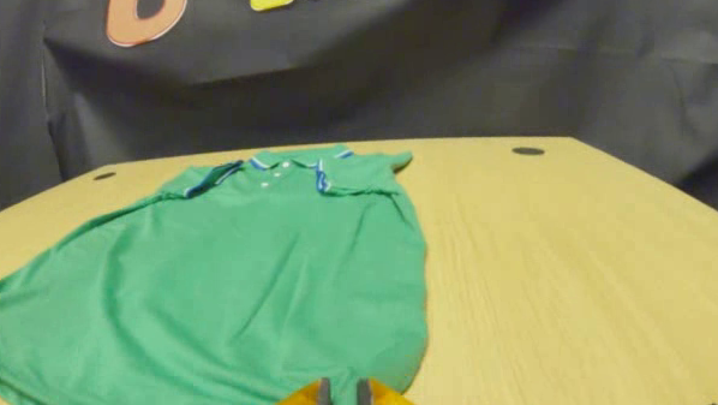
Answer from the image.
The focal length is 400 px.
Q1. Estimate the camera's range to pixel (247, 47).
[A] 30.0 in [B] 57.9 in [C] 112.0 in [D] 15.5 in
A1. A

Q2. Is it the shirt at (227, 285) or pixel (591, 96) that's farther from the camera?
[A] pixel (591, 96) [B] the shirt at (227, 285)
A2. A

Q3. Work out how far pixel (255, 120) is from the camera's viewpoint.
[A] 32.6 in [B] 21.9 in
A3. A

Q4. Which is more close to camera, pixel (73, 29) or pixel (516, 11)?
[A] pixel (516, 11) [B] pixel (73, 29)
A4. A

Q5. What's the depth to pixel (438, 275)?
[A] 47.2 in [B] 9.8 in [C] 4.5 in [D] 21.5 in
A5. B

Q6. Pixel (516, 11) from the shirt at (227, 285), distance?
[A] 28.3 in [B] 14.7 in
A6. A

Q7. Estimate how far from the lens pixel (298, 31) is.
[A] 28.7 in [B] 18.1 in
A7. A

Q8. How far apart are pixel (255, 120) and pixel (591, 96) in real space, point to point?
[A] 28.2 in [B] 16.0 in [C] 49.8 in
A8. A

